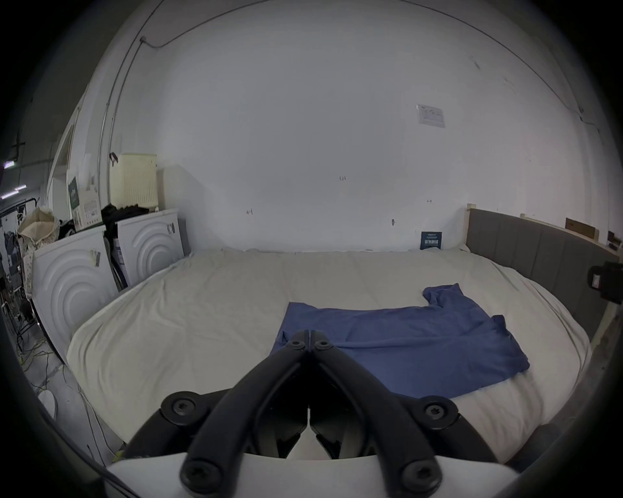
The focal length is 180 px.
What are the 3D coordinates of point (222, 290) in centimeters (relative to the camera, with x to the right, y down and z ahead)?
(-35.2, 15.7, 66.1)

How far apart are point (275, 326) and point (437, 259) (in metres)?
0.928

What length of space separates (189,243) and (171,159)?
774 millimetres

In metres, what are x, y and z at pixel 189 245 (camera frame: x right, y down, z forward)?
(-1.052, -0.041, 1.376)

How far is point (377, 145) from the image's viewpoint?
1024 mm

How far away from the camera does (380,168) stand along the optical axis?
1.067m

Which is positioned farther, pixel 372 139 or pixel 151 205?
pixel 151 205

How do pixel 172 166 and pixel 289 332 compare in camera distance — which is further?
pixel 172 166

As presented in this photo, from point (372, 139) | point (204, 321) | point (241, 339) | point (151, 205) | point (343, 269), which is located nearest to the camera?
point (241, 339)

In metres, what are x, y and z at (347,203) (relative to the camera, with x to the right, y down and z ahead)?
(0.231, -0.303, 1.154)

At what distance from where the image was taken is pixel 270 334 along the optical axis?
439 mm

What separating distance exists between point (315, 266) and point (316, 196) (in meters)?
0.509

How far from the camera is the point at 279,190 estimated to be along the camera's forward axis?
3.868ft

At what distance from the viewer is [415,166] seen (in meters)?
1.029

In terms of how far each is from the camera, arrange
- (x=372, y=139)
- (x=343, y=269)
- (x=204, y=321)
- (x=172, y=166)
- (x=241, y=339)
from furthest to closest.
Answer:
(x=172, y=166), (x=372, y=139), (x=343, y=269), (x=204, y=321), (x=241, y=339)

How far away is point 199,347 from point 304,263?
0.653 m

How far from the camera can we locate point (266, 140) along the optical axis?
1088 mm

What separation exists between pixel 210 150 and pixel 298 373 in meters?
1.541

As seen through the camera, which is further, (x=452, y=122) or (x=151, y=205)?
(x=151, y=205)

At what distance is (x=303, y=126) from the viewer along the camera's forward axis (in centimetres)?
104.1

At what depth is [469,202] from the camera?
1.028 metres

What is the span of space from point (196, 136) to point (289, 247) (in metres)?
1.193

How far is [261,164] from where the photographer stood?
3.741ft
